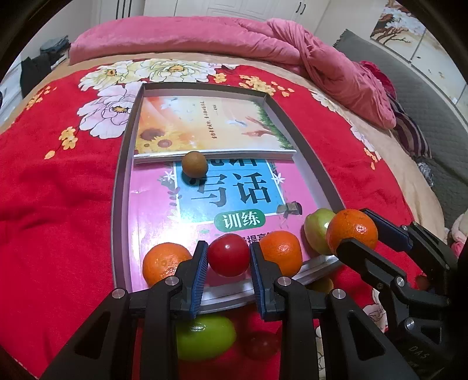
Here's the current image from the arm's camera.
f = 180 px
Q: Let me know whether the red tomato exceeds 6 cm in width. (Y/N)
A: N.
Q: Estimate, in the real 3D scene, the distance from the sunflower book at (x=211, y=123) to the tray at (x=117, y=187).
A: 15.1 cm.
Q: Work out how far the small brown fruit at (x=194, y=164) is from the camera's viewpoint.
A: 16.6 cm.
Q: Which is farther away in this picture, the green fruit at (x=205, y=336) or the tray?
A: The tray.
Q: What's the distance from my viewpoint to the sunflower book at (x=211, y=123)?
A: 22.5 cm.
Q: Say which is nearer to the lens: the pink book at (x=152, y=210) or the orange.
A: The orange.
